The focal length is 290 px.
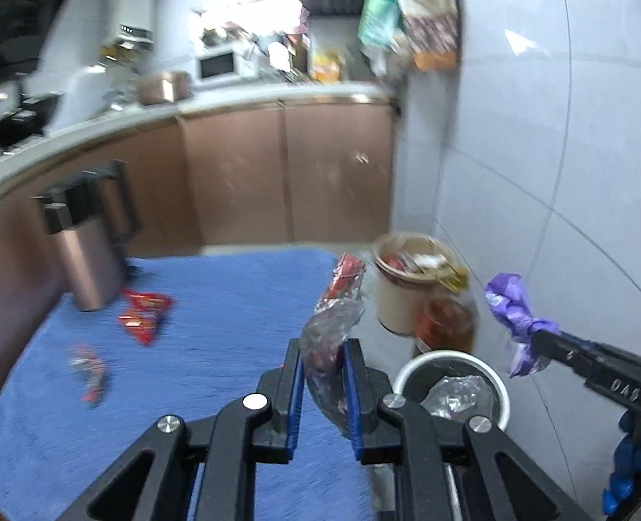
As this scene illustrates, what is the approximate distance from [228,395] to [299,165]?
3.311 feet

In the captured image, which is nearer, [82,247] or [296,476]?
[296,476]

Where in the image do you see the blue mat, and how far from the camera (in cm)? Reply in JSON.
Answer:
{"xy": [217, 331], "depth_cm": 37.1}

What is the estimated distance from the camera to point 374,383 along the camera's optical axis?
0.087m

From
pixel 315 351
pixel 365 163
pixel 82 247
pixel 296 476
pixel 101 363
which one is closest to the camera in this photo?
pixel 315 351

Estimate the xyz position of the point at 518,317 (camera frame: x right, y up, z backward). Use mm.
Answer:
(150, -42, -175)

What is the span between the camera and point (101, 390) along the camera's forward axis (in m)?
0.260

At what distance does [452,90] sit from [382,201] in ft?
1.896

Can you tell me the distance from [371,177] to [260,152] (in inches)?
18.58

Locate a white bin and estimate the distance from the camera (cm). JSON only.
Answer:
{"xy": [501, 387], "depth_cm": 46.0}

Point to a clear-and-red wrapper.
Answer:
(329,331)

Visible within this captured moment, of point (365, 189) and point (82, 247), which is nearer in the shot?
point (82, 247)

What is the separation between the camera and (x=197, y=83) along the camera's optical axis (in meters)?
1.357

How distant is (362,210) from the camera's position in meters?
1.237

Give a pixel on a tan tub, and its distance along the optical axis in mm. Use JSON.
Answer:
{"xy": [398, 303], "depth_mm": 868}

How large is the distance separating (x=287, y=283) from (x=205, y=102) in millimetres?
957

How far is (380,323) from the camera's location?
1.000m

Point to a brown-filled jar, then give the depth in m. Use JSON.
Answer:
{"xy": [449, 326], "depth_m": 0.699}

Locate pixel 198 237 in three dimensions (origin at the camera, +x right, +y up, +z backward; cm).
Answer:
(-58.3, 11.1, -127.7)

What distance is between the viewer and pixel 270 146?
1.089 metres

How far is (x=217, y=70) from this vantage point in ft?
4.314

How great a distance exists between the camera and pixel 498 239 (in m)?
0.601
